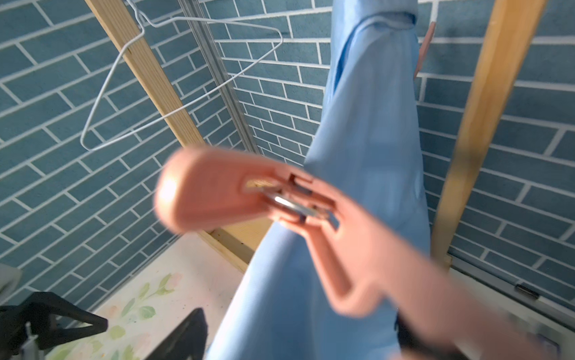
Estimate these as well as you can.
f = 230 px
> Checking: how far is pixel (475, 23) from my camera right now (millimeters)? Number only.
250
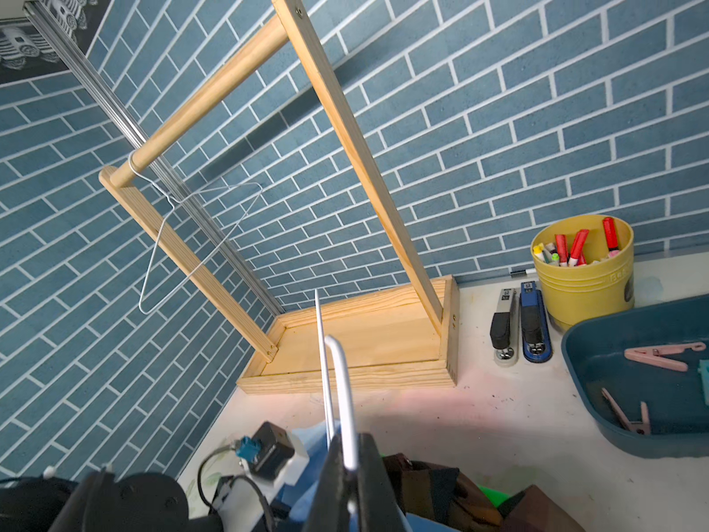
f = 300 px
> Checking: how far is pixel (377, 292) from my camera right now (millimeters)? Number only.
766
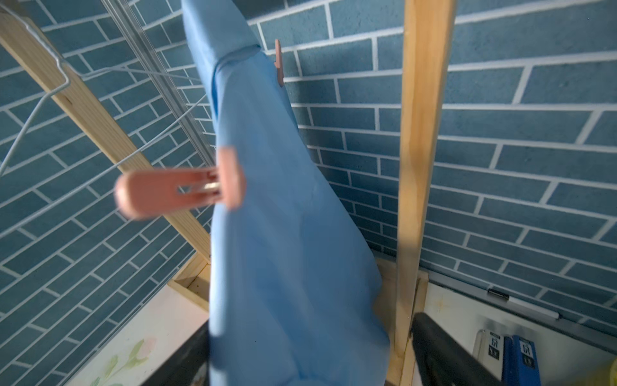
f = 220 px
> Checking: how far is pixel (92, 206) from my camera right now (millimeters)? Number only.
510
